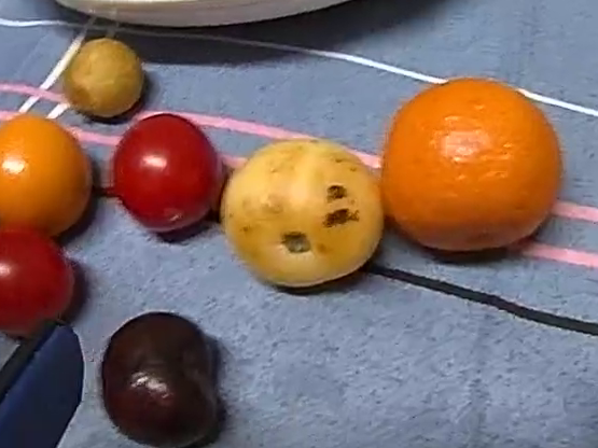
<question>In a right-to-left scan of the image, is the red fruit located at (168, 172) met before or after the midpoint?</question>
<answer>after</answer>
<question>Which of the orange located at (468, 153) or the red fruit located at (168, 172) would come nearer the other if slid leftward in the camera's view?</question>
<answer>the orange</answer>
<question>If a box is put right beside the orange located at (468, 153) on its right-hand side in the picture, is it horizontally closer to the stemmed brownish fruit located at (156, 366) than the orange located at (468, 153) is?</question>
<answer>no</answer>
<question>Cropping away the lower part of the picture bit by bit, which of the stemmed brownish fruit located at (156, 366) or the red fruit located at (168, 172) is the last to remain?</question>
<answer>the red fruit</answer>
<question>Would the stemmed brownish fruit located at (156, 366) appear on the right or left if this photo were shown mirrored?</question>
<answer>right</answer>
